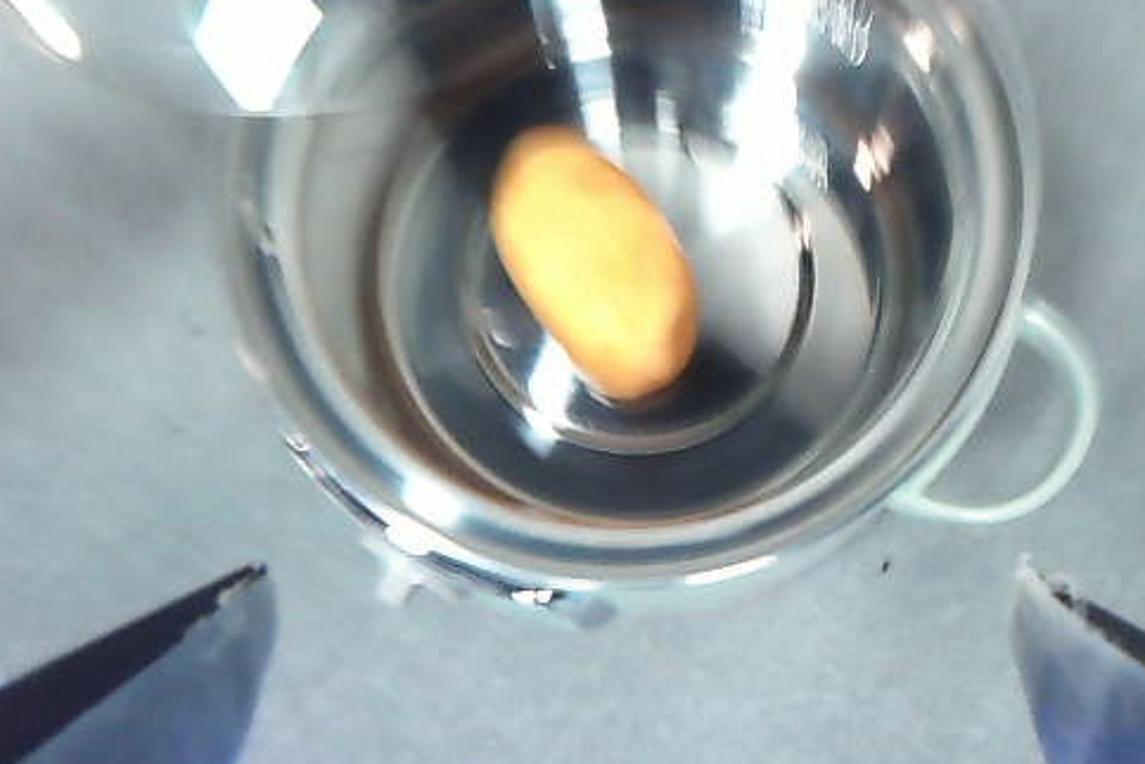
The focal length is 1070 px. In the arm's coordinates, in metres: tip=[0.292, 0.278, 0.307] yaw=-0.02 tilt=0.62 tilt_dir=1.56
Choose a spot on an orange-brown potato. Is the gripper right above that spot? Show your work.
Orange-brown potato: at (593, 271)
Where the gripper would land: (663, 638)
Offset right in the picture: about -0.023 m
Offset up in the picture: about 0.112 m
Picture right, in the arm's axes = (cos(yaw), sin(yaw)) = (cos(-0.02), sin(-0.02)) = (1.000, -0.020)
Picture up, in the arm's axes = (-sin(yaw), cos(yaw)) = (0.020, 1.000)
Move = offset right * picture right + offset up * picture up = -0.023 * (1.000, -0.020) + 0.112 * (0.020, 1.000) = (-0.021, 0.112) m
Target = tip + move = (0.292, 0.278) + (-0.021, 0.112) = (0.271, 0.390) m
Length of the move = sqrt((-0.021)^2 + 0.112^2) = 0.114 m
Lined up (within 0.02 m)? 0.114 >= 0.02, so no
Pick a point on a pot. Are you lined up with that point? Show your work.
Pot: at (980, 250)
Where the gripper would land: (663, 638)
Offset right in the picture: about 0.093 m
Offset up in the picture: about 0.111 m
Picture right, in the arm's axes = (cos(yaw), sin(yaw)) = (cos(-0.02), sin(-0.02)) = (1.000, -0.020)
Picture up, in the arm's axes = (-sin(yaw), cos(yaw)) = (0.020, 1.000)
Move = offset right * picture right + offset up * picture up = 0.093 * (1.000, -0.020) + 0.111 * (0.020, 1.000) = (0.095, 0.109) m
Target = tip + move = (0.292, 0.278) + (0.095, 0.109) = (0.387, 0.387) m
Length of the move = sqrt(0.095^2 + 0.109^2) = 0.145 m
Lined up (within 0.02 m)? 0.145 >= 0.02, so no
